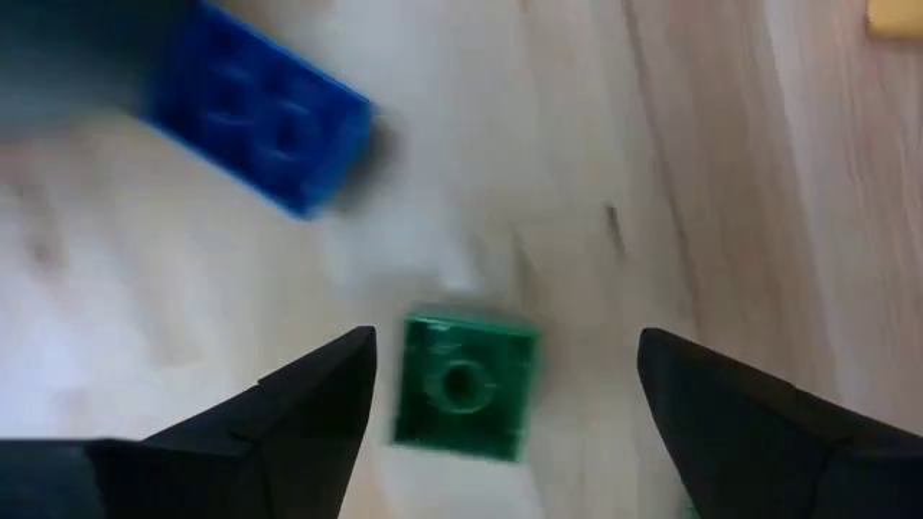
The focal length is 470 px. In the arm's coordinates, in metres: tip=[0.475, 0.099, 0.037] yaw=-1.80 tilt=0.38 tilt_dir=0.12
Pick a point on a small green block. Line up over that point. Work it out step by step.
Small green block: at (469, 348)
Spot straight below the gripper: (510, 339)
Error right in the image ≈ -0.010 m
Error up in the image ≈ -0.002 m
Image right, in the arm's axes = (cos(yaw), sin(yaw)) = (cos(-1.80), sin(-1.80)) = (-0.227, -0.974)
Image up, in the arm's axes = (-sin(yaw), cos(yaw)) = (0.974, -0.227)
Move = error right × image right + error up × image up = -0.010 × (-0.227, -0.974) + (-0.002) × (0.974, -0.227) = (0.000, 0.010) m
Target = tip + move = (0.475, 0.099) + (0.000, 0.010) = (0.475, 0.109) m
Length of the move = √(0.000² + 0.010²) = 0.010 m
Lined up before moving (within 0.02 m)? 0.010 < 0.02, so yes
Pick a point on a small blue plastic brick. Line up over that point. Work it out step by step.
Small blue plastic brick: at (245, 101)
Spot straight below the gripper: (510, 339)
Error right in the image ≈ -0.063 m
Error up in the image ≈ 0.059 m
Image right, in the arm's axes = (cos(yaw), sin(yaw)) = (cos(-1.80), sin(-1.80)) = (-0.227, -0.974)
Image up, in the arm's axes = (-sin(yaw), cos(yaw)) = (0.974, -0.227)
Move = error right × image right + error up × image up = -0.063 × (-0.227, -0.974) + 0.059 × (0.974, -0.227) = (0.072, 0.048) m
Target = tip + move = (0.475, 0.099) + (0.072, 0.048) = (0.547, 0.147) m
Length of the move = √(0.072² + 0.048²) = 0.087 m
Lined up before moving (within 0.02 m)? 0.087 ≥ 0.02, so no
